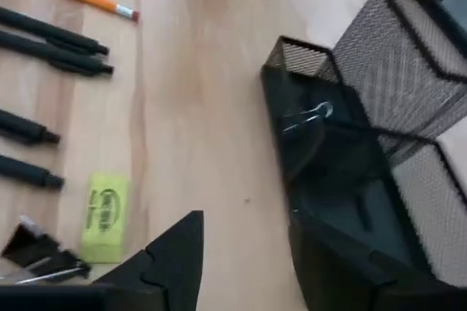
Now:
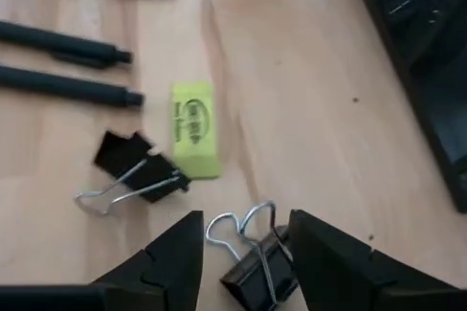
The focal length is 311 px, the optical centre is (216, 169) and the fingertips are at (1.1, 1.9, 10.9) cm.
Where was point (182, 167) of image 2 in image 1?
[86, 256]
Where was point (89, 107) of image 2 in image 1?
[8, 182]
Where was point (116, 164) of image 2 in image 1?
[23, 257]
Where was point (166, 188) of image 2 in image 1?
[69, 275]
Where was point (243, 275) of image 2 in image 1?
out of view
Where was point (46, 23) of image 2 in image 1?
out of view
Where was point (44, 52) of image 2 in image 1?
out of view
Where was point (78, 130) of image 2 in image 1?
out of view
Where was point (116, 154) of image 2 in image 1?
[24, 250]
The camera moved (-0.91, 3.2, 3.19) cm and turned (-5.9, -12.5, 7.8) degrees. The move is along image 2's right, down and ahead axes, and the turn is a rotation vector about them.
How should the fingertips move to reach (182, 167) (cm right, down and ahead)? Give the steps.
In image 1: (86, 256)
Lens distortion: small
Without the rotation = (86, 256) rotated by (5.9, 12.5, -7.8) degrees = (172, 229)
Shift in y = 229 - 167 = 62 px
Pixels from centre = 229 - 169 = 60 px
Depth = (focal length · move down - pixels from centre · move ahead) / shift = (311 · 3.2 - 60 · 3.19) / 62 = (995.2 - 191.4) / 62 = 803.8 / 62 = 13.0 cm
Right of the camera = (x - centre x) · depth / focal length = (182 - 216) · 13.0 / 311 = -1.4 cm
Down from the camera = (y - centre y) · depth / focal length = (167 - 169) · 13.0 / 311 = -0.1 cm
From the fingertips = (right, down, depth) - fingertips = (-1.4, -0.1, 13.0) - (1.1, 1.9, 10.9) = (-2.5, -2.0, 2.1) cm
If I closed now, would that point be between the fingertips? no
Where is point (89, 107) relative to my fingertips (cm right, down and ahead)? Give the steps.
In image 1: (8, 182)
Lens distortion: small
Without the rotation = (8, 182) rotated by (5.9, 12.5, -7.8) degrees = (96, 171)
Shift in y = 171 - 107 = 64 px
Pixels from centre = 171 - 169 = 2 px
Depth = (focal length · move down - pixels from centre · move ahead) / shift = (311 · 3.2 - 2 · 3.19) / 64 = (995.2 - 6.38) / 64 = 988.82 / 64 = 15.5 cm
Right of the camera = (x - centre x) · depth / focal length = (89 - 216) · 15.5 / 311 = -6.3 cm
Down from the camera = (y - centre y) · depth / focal length = (107 - 169) · 15.5 / 311 = -3.1 cm
From the fingertips = (right, down, depth) - fingertips = (-6.3, -3.1, 15.5) - (1.1, 1.9, 10.9) = (-7.4, -5.0, 4.6) cm
If I closed now, would that point be between the fingertips? no
